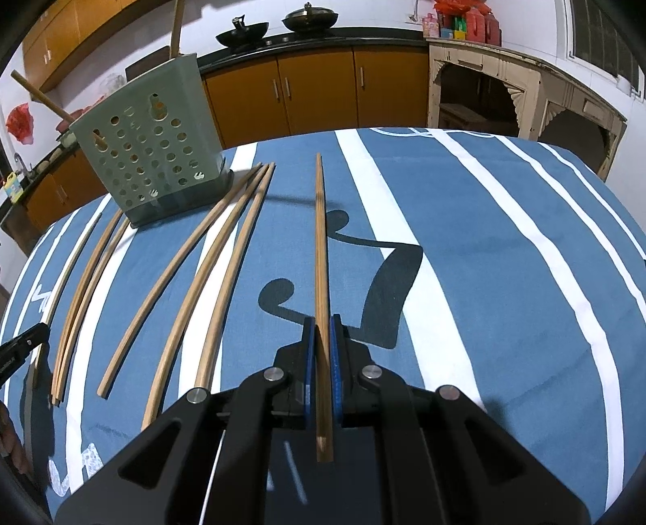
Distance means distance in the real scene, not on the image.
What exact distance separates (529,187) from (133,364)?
16.13 inches

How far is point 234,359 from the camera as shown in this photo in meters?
0.13

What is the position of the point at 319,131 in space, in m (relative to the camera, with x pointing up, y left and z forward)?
(0.735, 0.020, 1.268)

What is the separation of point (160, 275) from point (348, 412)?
18.0cm

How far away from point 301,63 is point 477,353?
1.35 m

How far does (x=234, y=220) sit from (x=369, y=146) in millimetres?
179

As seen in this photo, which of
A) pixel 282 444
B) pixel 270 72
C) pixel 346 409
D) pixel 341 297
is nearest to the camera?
pixel 346 409

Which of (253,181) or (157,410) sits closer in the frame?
(157,410)

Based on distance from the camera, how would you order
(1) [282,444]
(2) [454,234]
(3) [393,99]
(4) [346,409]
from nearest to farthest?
(4) [346,409]
(1) [282,444]
(2) [454,234]
(3) [393,99]

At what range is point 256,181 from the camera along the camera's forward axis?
235mm

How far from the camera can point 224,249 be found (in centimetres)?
18.2

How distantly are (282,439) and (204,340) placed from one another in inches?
2.94

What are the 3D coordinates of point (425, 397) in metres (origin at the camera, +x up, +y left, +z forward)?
(-0.044, -0.034, 0.069)

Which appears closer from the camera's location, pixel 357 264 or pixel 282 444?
pixel 282 444

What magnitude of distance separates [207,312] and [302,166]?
177 millimetres

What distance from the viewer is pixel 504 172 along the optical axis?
0.23 metres

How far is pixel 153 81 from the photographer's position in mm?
120

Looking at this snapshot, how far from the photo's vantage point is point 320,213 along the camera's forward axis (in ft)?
0.63

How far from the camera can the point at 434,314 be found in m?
0.13

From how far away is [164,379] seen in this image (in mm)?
116

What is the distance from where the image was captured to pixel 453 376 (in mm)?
107

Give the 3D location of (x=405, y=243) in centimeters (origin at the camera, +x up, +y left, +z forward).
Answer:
(1.3, -5.8, 16.8)
